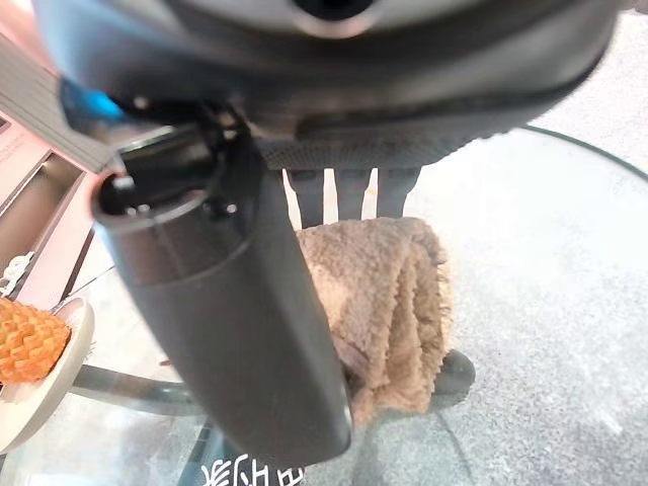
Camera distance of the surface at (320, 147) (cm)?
about 6.4 cm
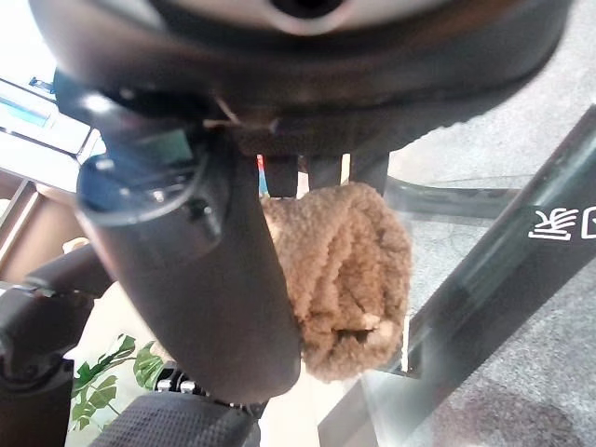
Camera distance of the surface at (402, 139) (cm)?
about 6.5 cm
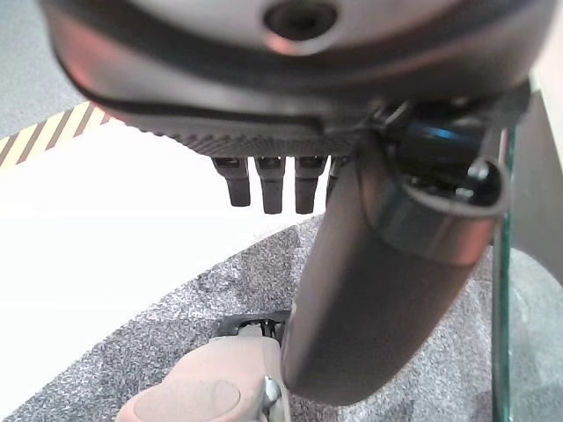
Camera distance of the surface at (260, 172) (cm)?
about 14.5 cm
